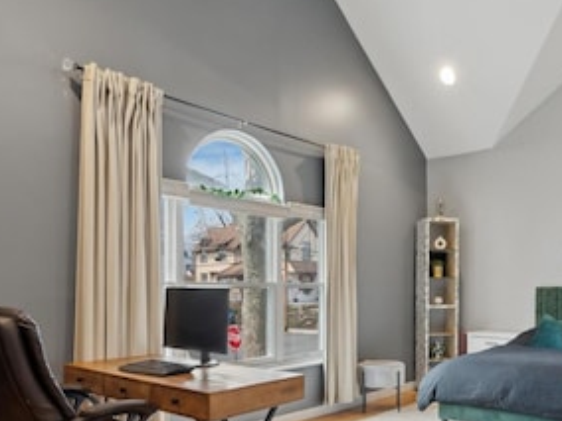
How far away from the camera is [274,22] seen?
4.86 meters

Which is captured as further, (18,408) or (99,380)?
(99,380)

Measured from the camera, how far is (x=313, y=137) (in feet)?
16.6

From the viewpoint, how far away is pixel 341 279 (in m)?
4.95

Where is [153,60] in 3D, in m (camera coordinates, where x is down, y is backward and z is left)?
(-0.99, -4.06, 0.80)

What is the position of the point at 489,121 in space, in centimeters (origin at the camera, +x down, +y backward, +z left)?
(-93, -534, -218)

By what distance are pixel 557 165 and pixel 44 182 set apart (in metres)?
4.38

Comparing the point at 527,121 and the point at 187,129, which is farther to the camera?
the point at 527,121

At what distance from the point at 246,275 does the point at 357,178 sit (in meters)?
1.49

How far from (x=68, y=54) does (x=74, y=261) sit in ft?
4.09

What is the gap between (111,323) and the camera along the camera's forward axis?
354 cm

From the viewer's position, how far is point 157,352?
3.78 meters

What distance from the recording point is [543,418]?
292cm

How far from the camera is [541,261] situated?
16.5ft

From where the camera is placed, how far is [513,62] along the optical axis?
4.73 m

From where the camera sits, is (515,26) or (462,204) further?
(462,204)

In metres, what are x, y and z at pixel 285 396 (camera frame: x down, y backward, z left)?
(0.92, -2.58, -0.03)

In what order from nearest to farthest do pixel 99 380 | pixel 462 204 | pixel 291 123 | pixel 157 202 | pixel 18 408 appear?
pixel 18 408 → pixel 99 380 → pixel 157 202 → pixel 291 123 → pixel 462 204

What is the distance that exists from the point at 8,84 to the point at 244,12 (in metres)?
1.92

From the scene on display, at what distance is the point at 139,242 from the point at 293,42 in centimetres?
234

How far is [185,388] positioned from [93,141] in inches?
70.7

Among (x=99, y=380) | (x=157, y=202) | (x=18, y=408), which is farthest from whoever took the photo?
(x=157, y=202)

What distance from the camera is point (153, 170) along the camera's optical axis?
12.7 ft
